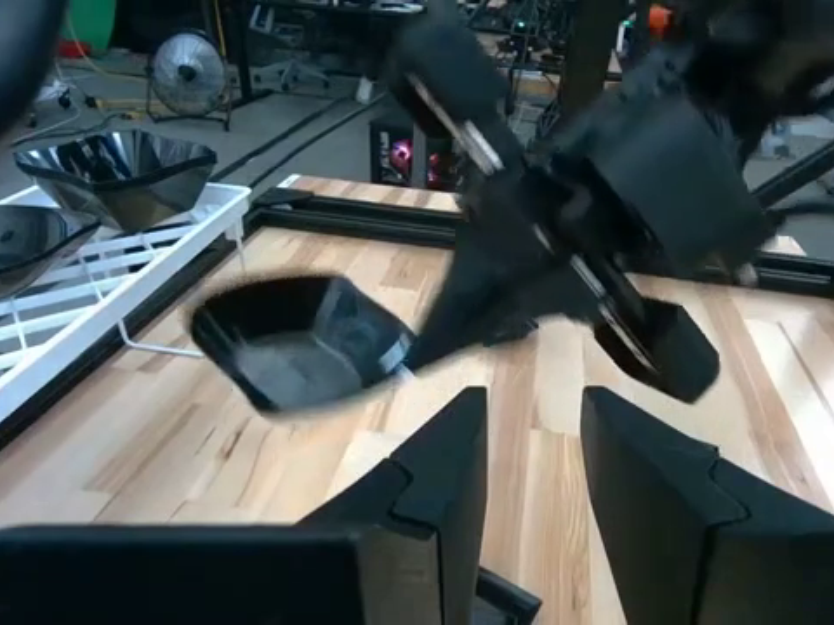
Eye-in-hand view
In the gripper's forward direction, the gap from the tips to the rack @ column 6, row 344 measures 0.143 metres.
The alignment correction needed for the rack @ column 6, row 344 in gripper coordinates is 0.236 metres to the left and 0.045 metres down.
